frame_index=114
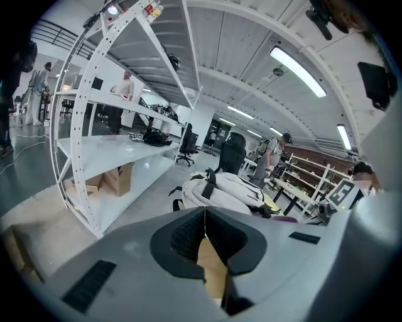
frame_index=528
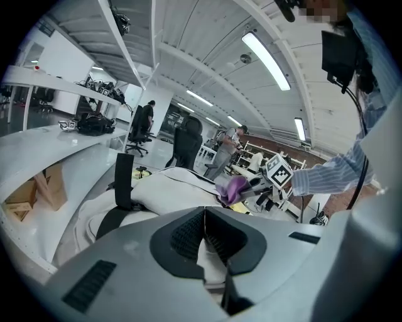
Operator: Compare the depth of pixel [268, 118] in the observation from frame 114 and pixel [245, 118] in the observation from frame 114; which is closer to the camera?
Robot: Looks like pixel [268, 118] in the observation from frame 114.
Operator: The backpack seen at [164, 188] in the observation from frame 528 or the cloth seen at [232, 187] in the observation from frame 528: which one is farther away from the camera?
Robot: The cloth lies farther out.
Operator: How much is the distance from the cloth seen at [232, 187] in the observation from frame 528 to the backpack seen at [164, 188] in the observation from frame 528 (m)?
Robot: roughly 0.25m
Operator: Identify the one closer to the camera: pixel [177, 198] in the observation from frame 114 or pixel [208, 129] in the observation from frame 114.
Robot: It looks like pixel [177, 198] in the observation from frame 114 is nearer.
